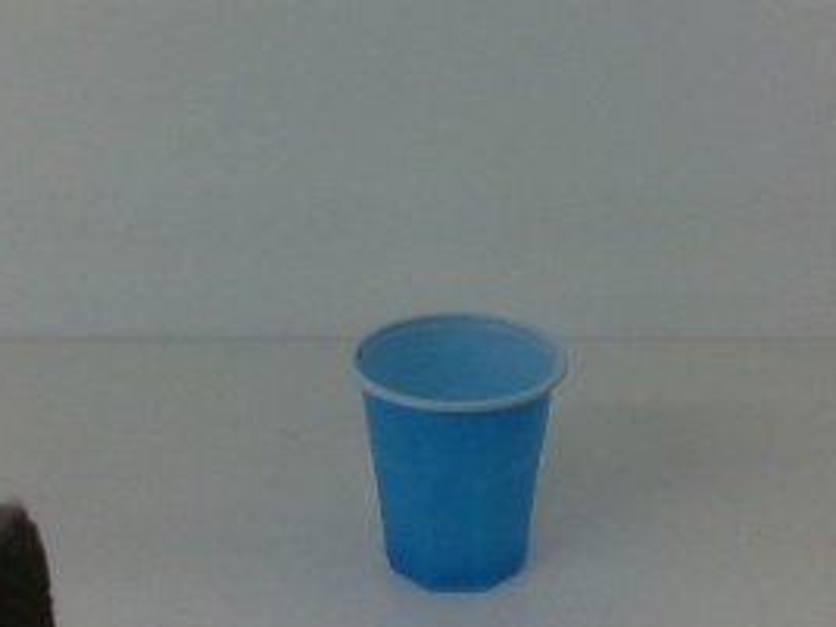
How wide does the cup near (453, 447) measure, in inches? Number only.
2
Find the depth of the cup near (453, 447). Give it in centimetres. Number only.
45
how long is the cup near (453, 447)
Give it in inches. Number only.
4
